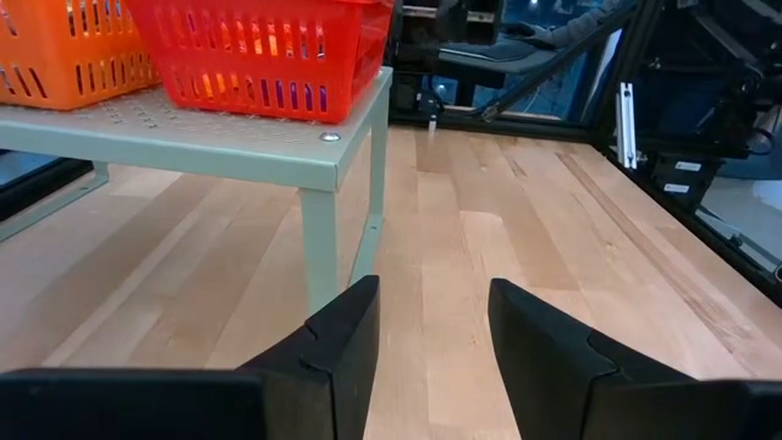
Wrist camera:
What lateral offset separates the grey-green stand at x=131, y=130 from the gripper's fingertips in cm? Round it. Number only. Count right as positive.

-13

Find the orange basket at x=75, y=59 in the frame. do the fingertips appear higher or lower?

lower

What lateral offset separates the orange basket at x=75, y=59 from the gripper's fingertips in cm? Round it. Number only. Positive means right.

-16

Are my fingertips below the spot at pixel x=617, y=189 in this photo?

yes

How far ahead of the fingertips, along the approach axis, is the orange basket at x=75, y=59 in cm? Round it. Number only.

10

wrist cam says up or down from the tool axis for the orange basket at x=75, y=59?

up

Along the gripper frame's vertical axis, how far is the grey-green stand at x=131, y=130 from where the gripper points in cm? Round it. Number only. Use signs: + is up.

4

